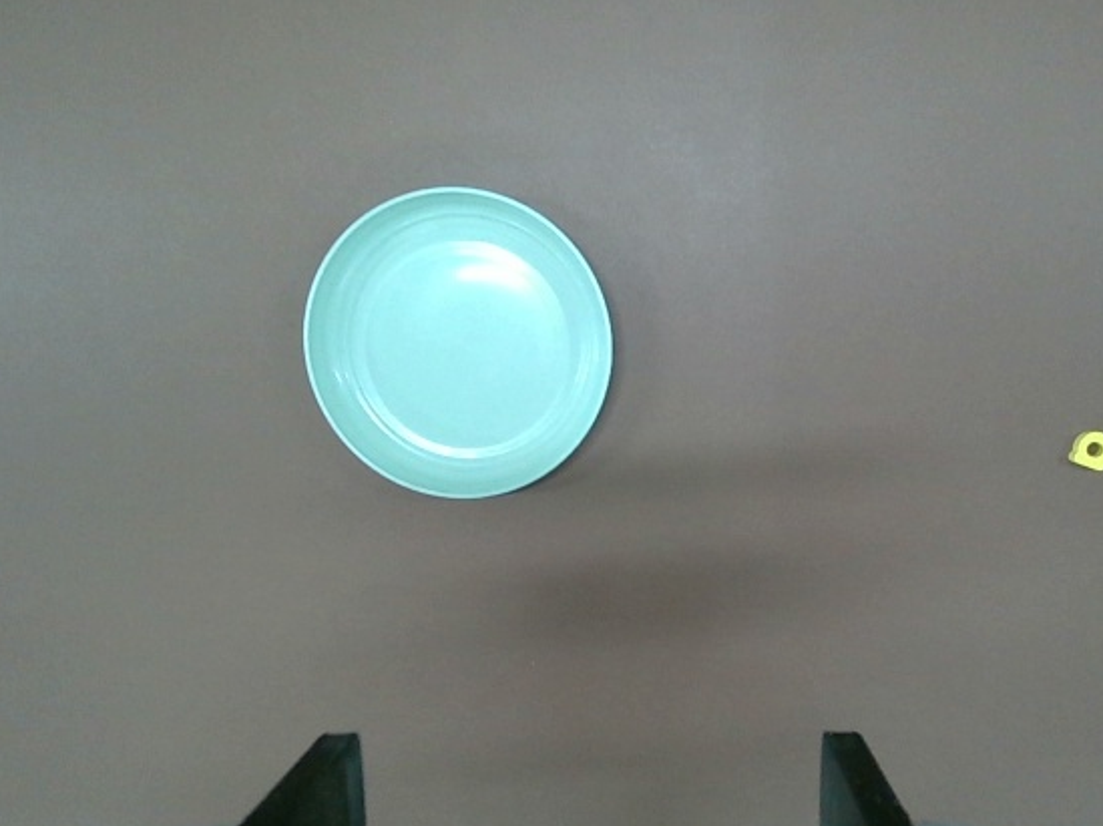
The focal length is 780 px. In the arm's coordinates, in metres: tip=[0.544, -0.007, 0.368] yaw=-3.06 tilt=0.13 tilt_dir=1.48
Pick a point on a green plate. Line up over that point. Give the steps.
Green plate: pixel (459, 342)
Going straight down, the gripper lands at: (640, 427)
Error right in the image ≈ -0.119 m
Error up in the image ≈ 0.059 m
Image right, in the arm's axes = (cos(yaw), sin(yaw)) = (cos(-3.06), sin(-3.06)) = (-0.997, -0.082)
Image up, in the arm's axes = (-sin(yaw), cos(yaw)) = (0.082, -0.997)
Move = error right × image right + error up × image up = -0.119 × (-0.997, -0.082) + 0.059 × (0.082, -0.997) = (0.123, -0.049) m
Target = tip + move = (0.544, -0.007) + (0.123, -0.049) = (0.667, -0.056) m
Distance to move = √(0.123² + (-0.049)²) = 0.132 m
Lined up before the move (within 0.02 m)? 0.132 ≥ 0.02, so no
